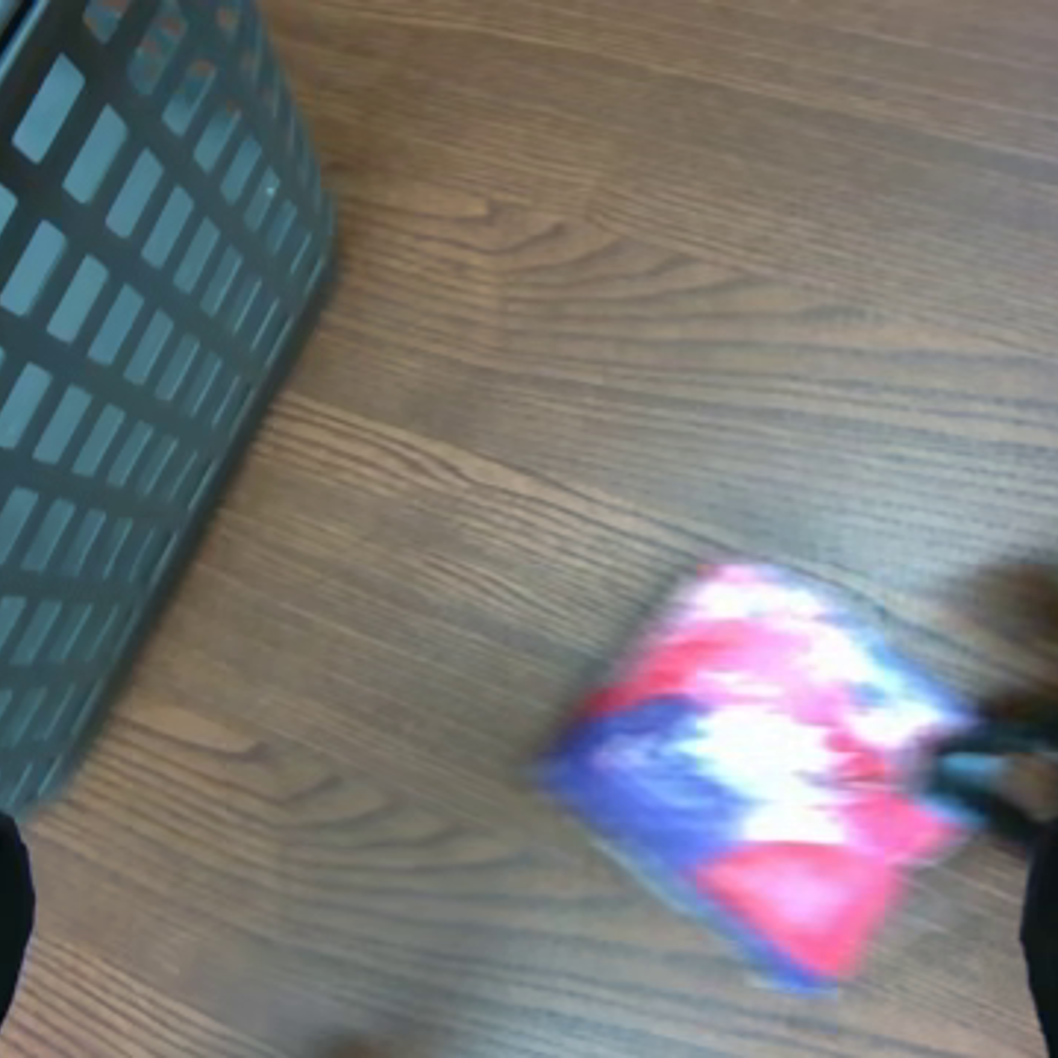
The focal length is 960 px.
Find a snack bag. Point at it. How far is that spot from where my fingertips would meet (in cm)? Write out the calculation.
Where the fingertips would meet: pixel (501, 869), depth ≈ 9.5 cm
Snack bag: pixel (733, 762), depth ≈ 36.3 cm
Forward = object depth − fingertip depth = 36.3 − 9.5 = 26.8 cm
Right of the fingertips ≈ 8.5 cm
Down from the fingertips ≈ 5.4 cm
Total distance = √(forward² + right² + down²) = √(26.8² + 8.5² + 5.4²) = 28.6 cm
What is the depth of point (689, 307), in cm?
44.9
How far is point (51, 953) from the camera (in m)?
0.449
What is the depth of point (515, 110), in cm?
47.9
